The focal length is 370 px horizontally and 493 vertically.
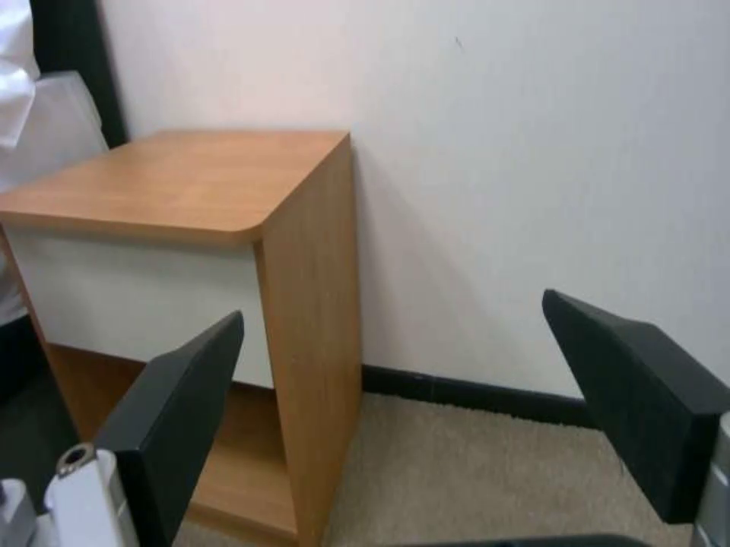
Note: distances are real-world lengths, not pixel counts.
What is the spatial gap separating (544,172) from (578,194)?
0.06 meters

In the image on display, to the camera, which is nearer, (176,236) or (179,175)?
(176,236)

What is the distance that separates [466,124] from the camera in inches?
23.11

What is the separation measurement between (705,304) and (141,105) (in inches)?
40.74

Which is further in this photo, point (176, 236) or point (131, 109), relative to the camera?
point (131, 109)

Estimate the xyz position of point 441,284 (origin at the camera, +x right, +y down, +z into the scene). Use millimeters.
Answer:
(138, 17, 702)

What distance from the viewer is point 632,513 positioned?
0.62 meters

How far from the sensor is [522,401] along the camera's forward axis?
0.75 meters

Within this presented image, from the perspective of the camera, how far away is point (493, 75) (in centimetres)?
55.4

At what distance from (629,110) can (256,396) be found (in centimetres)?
73.8

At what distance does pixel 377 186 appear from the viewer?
660 millimetres

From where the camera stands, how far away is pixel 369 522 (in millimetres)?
626

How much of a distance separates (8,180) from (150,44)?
278 mm

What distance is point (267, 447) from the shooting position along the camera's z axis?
66.2cm

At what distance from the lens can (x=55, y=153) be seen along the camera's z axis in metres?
0.58

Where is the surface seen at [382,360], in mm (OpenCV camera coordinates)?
(30, 143, 807)

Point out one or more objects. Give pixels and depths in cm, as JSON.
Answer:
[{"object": "table", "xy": [175, 178], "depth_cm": 48.2}]

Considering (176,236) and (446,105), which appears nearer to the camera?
(176,236)
